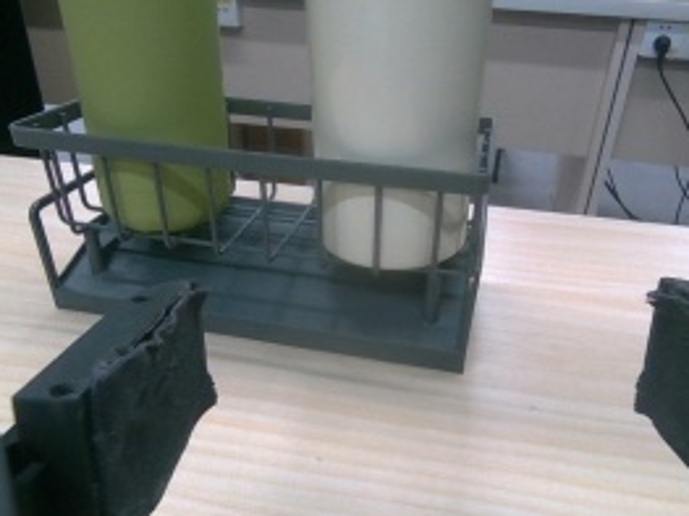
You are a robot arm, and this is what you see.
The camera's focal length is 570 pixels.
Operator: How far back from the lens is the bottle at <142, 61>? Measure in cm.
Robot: The camera is 26.3 cm from the bottle at <142, 61>.
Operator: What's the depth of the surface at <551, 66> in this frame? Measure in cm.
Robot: Estimated at 141.2 cm.
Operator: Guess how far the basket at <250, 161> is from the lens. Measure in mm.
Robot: It's about 257 mm away.
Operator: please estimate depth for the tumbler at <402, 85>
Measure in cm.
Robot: That's 23.2 cm.
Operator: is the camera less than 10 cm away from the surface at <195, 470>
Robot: nope
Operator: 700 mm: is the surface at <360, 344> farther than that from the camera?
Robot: nope
